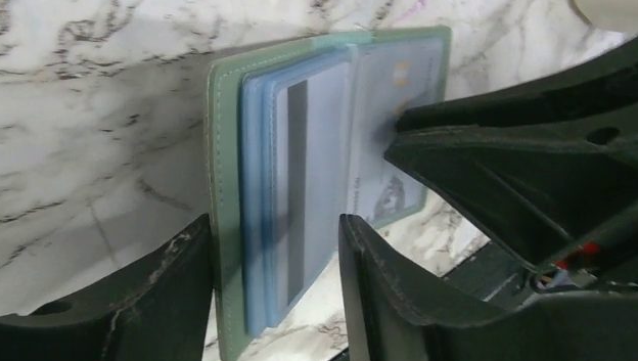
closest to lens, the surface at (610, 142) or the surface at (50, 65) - the surface at (50, 65)
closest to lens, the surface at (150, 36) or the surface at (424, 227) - the surface at (150, 36)
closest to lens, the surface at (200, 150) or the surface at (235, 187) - the surface at (235, 187)
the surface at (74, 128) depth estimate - 12.3 centimetres
